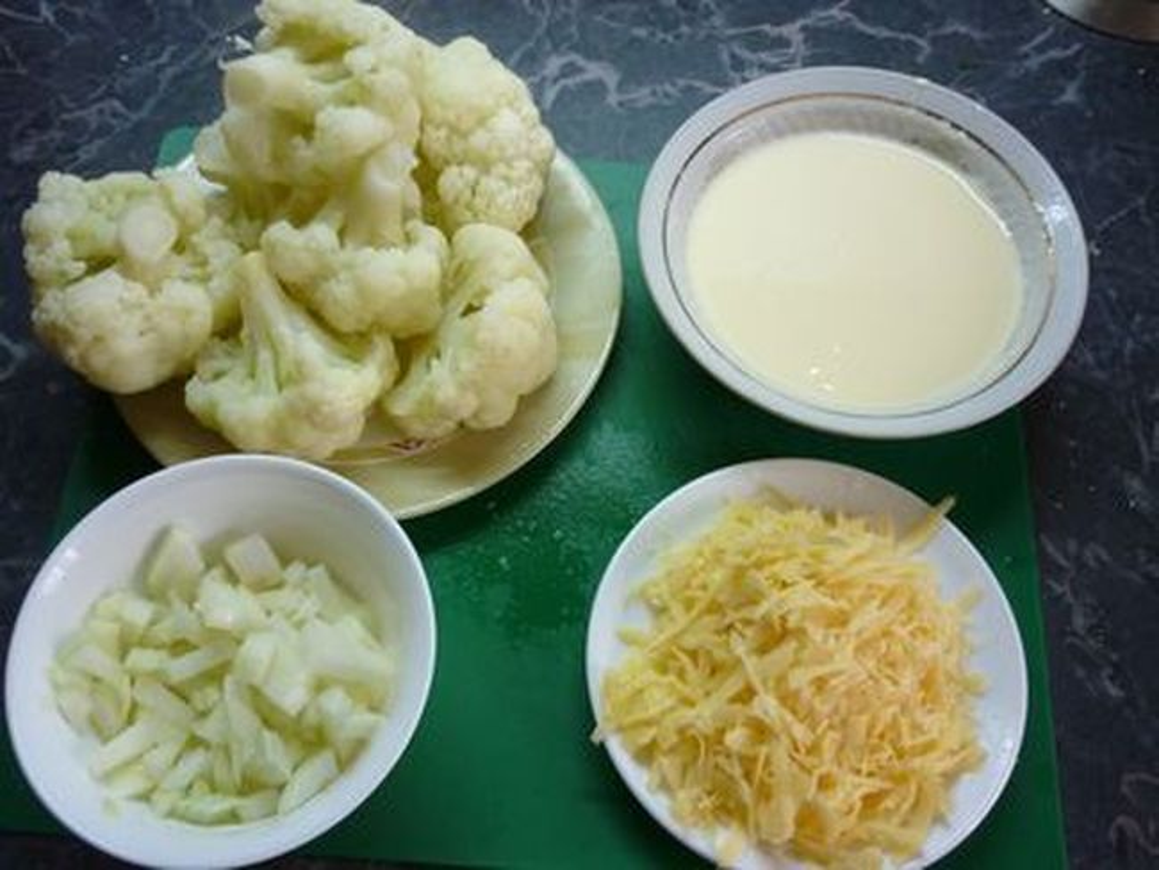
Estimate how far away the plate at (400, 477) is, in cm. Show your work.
Opposite edges: (158, 463), (608, 212)
True size ≈ 24.0 cm
Size in pixels = √((608 − 158)² + (463 − 212)²) = 515 px
Focal length ≈ 1110 px
Distance from the camera = focal length × true size ÷ size in pixels = 1110 × 24.0 ÷ 515 = 51.7 cm
